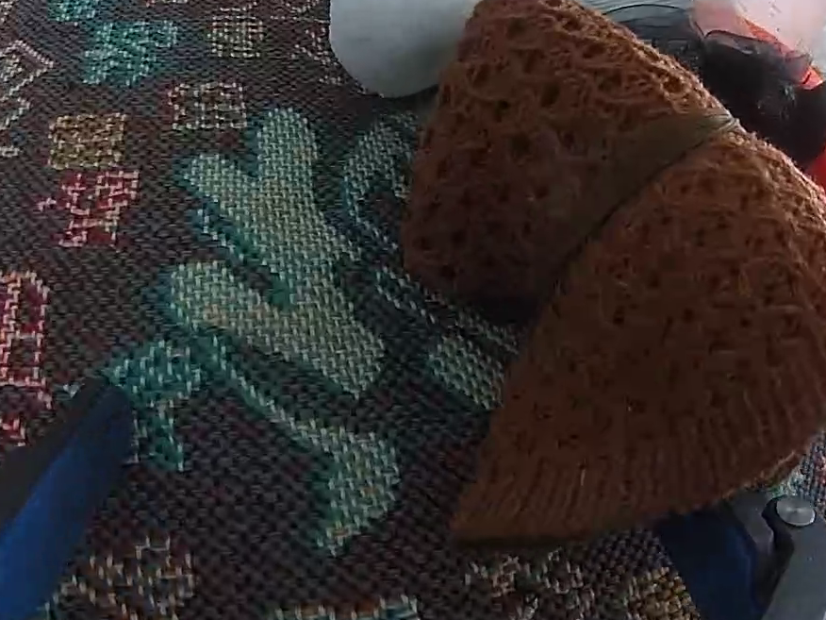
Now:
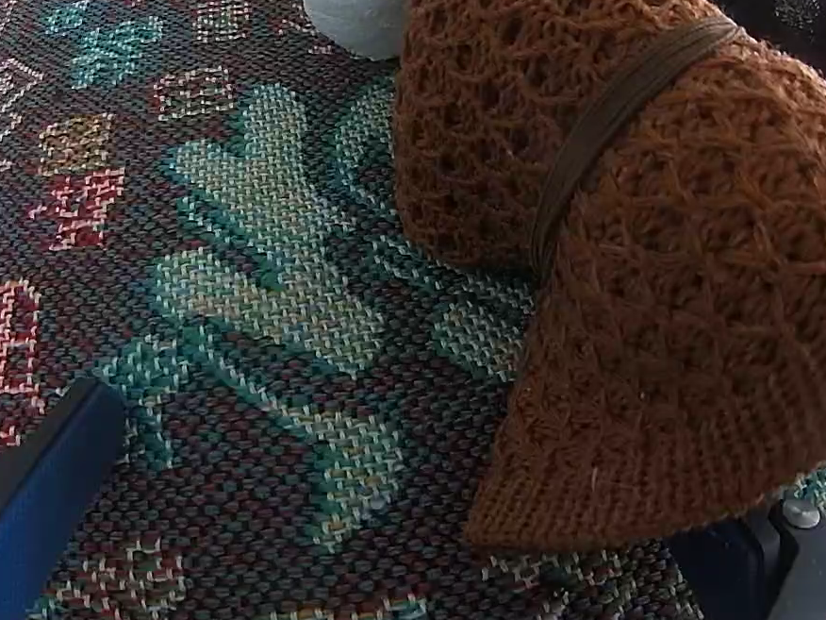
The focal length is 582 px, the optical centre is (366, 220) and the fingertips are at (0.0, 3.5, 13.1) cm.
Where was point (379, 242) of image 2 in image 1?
[382, 273]
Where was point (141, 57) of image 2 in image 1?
[156, 61]
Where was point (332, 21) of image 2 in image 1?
[358, 57]
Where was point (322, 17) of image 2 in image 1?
[348, 52]
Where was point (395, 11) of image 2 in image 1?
[424, 58]
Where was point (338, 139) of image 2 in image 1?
[346, 170]
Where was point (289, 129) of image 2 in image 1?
[301, 155]
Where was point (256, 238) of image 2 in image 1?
[269, 258]
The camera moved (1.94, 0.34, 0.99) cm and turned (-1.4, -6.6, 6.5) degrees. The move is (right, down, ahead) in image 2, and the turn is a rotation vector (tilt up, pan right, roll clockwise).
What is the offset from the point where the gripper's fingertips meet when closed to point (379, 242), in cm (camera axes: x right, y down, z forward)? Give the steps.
In image 1: (382, 273)
Lens distortion: small
Without the rotation = (382, 273) rotated by (1.4, 6.6, -6.5) degrees = (455, 253)
Shift in x = 455 - 379 = 76 px
Pixels from centre = 455 - 366 = 89 px
Depth = (focal length * move right - pixels from centre * move ahead) / shift = (582 * 1.94 - 89 * 0.99) / 76 = (1129.08 - 88.11) / 76 = 1040.97 / 76 = 13.7 cm
Right of the camera = (x - centre x) * depth / focal length = (379 - 366) * 13.7 / 582 = 0.3 cm
Down from the camera = (y - centre y) * depth / focal length = (242 - 220) * 13.7 / 582 = 0.5 cm
From the fingertips = (right, down, depth) - fingertips = (0.3, 0.5, 13.7) - (0.0, 3.5, 13.1) = (0.3, -3.0, 0.6) cm
Between the fingers? no
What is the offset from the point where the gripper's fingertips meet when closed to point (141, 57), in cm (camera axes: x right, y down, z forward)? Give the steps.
In image 1: (156, 61)
Lens distortion: noticeable, but triangulation still works here
Without the rotation = (156, 61) rotated by (1.4, 6.6, -6.5) degrees = (211, 72)
Shift in x = 211 - 141 = 70 px
Pixels from centre = 211 - 366 = -155 px
Depth = (focal length * move right - pixels from centre * move ahead) / shift = (582 * 1.94 - (-155) * 0.99) / 70 = (1129.08 - (-153.45)) / 70 = 1282.53 / 70 = 18.3 cm
Right of the camera ~ -7.7 cm
Down from the camera ~ -5.6 cm
From the fingertips = (right, down, depth) - fingertips = (-7.7, -5.6, 18.3) - (0.0, 3.5, 13.1) = (-7.7, -9.1, 5.2) cm
Between the fingers? no
